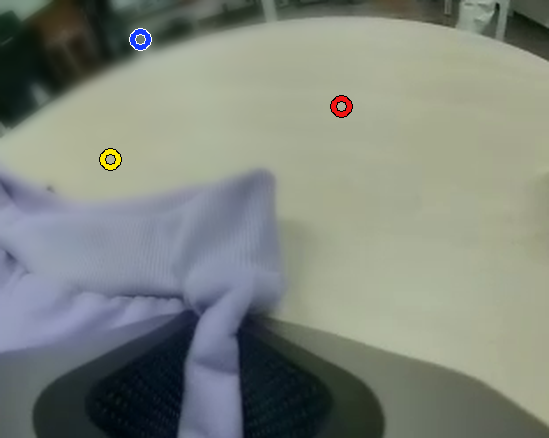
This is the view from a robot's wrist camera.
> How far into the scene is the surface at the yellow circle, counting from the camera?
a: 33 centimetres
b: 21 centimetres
b
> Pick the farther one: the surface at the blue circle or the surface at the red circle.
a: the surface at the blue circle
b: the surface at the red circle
a
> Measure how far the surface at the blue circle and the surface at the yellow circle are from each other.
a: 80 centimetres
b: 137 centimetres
b
